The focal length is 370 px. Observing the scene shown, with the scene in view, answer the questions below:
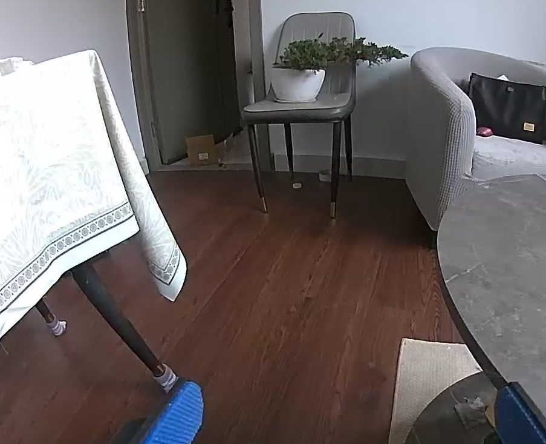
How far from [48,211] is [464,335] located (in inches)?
19.22

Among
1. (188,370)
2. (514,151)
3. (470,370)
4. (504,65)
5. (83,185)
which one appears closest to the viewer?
(83,185)

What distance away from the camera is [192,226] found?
1.536 m

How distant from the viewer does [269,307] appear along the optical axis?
102.5 centimetres

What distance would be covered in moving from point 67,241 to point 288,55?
3.614 ft

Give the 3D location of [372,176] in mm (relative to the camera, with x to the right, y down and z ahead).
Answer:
(488, -233, 1799)

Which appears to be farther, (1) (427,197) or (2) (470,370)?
(1) (427,197)

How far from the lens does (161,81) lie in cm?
221.8

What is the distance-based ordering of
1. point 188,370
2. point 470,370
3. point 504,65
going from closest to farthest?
point 470,370 → point 188,370 → point 504,65

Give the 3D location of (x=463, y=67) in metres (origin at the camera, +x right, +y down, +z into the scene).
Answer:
(0.710, -0.642, 1.245)

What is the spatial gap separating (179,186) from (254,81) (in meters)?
0.678

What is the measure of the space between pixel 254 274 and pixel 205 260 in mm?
218

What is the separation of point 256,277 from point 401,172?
978 mm

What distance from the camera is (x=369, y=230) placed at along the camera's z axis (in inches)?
52.66

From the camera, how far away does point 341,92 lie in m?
1.534

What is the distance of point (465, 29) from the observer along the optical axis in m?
1.324

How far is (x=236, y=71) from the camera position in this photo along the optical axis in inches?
107.06

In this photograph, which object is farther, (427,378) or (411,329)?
(411,329)

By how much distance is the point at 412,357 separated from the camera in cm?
78.9

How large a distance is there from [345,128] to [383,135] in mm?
196

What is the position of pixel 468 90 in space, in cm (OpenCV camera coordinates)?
(71.7, -53.5, 122.6)

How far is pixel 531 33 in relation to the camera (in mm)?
1199

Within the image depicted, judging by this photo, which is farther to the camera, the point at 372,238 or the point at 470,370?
the point at 372,238
